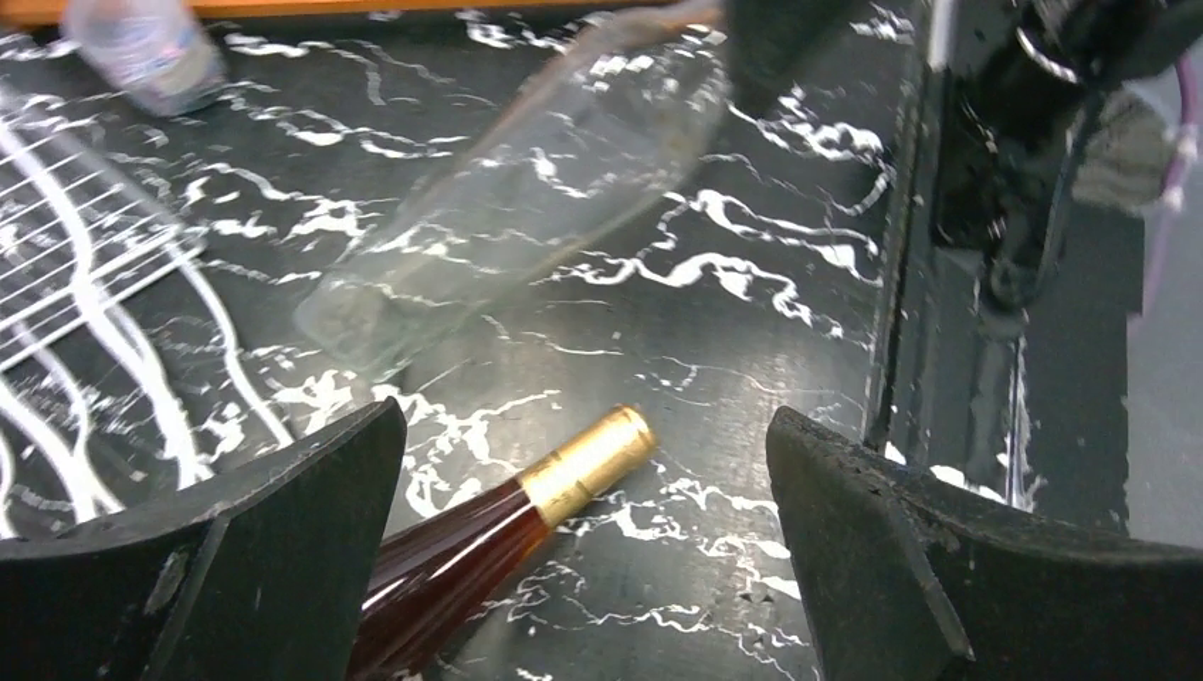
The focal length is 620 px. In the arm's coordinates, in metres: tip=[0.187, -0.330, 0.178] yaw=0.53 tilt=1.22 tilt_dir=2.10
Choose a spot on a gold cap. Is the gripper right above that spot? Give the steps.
Gold cap: at (590, 461)
Going straight down, the gripper lands at: (584, 482)
Offset right in the image ~ 0.003 m
Offset up in the image ~ 0.009 m
Image right, in the arm's axes = (cos(yaw), sin(yaw)) = (cos(0.53), sin(0.53)) = (0.863, 0.506)
Image up, in the arm's axes = (-sin(yaw), cos(yaw)) = (-0.506, 0.863)
Move = offset right * image right + offset up * image up = 0.003 * (0.863, 0.506) + 0.009 * (-0.506, 0.863) = (-0.002, 0.009) m
New position = tip + move = (0.187, -0.330) + (-0.002, 0.009) = (0.185, -0.321) m
Length of the move = sqrt((-0.002)**2 + 0.009**2) = 0.009 m
Lined up (within 0.02 m)? 0.009 < 0.02, so yes
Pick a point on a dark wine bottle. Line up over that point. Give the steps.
Dark wine bottle: at (448, 559)
Going straight down, the gripper lands at: (584, 482)
Offset right in the image ~ -0.055 m
Offset up in the image ~ -0.032 m
Image right, in the arm's axes = (cos(yaw), sin(yaw)) = (cos(0.53), sin(0.53)) = (0.863, 0.506)
Image up, in the arm's axes = (-sin(yaw), cos(yaw)) = (-0.506, 0.863)
Move = offset right * image right + offset up * image up = -0.055 * (0.863, 0.506) + (-0.032) * (-0.506, 0.863) = (-0.031, -0.055) m
New position = tip + move = (0.187, -0.330) + (-0.031, -0.055) = (0.156, -0.385) m
Length of the move = sqrt((-0.031)**2 + (-0.055)**2) = 0.063 m
Lined up before the move (within 0.02 m)? 0.063 >= 0.02, so no
